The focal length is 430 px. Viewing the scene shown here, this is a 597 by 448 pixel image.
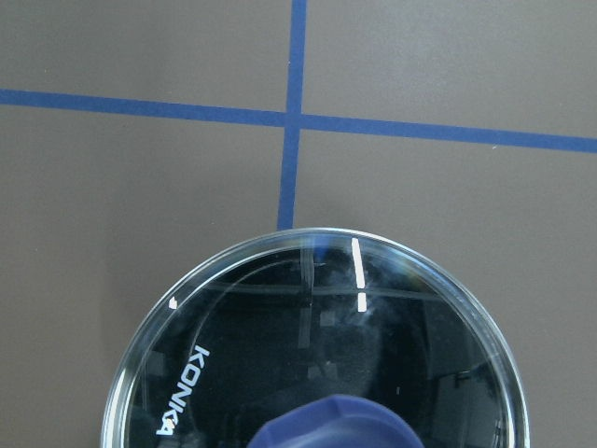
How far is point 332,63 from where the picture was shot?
289 millimetres

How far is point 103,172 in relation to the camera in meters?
0.276

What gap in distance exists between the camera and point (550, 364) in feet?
0.915

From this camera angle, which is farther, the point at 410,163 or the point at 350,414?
the point at 410,163

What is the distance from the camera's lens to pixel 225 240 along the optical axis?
27.6cm

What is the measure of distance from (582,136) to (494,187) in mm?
72

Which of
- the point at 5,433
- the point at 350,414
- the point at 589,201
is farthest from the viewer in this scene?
the point at 589,201

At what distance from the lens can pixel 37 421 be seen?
0.262m

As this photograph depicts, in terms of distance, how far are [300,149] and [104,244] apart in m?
0.138

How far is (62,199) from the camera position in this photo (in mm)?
274

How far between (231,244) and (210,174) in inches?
1.86

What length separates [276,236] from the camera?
227 millimetres

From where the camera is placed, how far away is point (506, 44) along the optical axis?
29.5 cm

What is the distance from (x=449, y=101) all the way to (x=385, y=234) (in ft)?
0.328

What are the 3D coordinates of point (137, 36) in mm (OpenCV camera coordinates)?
(-106, -124, 284)

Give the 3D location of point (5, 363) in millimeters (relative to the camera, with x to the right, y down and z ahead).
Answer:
(-180, 84, 264)

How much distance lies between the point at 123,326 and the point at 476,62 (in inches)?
11.35

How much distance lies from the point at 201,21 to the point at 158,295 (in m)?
0.182

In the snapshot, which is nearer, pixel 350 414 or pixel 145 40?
pixel 350 414

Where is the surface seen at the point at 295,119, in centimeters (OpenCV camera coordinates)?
(-0.2, -7.0, 28.5)

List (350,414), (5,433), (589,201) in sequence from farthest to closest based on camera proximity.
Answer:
(589,201)
(5,433)
(350,414)

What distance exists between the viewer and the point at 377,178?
0.284m

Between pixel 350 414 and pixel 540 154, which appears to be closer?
pixel 350 414
